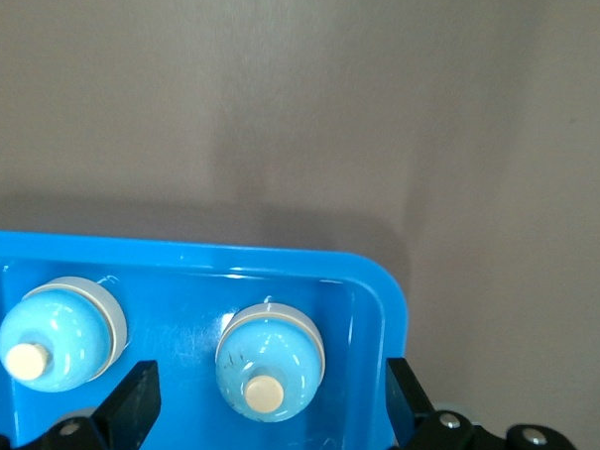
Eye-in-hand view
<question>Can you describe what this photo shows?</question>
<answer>A bright blue tray with rounded corners sits on a plain grey-brown surface. Inside it are two light blue, dome-shaped objects that look like bells, each with a pale rim and a cream knob on top. Black gripper fingers reach in from the bottom edge of the photo.</answer>
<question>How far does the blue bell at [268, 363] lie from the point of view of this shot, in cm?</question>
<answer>19.0 centimeters.</answer>
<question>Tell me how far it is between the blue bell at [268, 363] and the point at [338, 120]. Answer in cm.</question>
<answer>13.3 centimeters.</answer>
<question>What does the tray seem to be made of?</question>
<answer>Shiny plastic</answer>
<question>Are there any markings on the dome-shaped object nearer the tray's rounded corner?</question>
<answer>Yes, it has a few small dark marks or scuffs on its light blue surface.</answer>
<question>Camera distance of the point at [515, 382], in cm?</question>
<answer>23.5 centimeters.</answer>
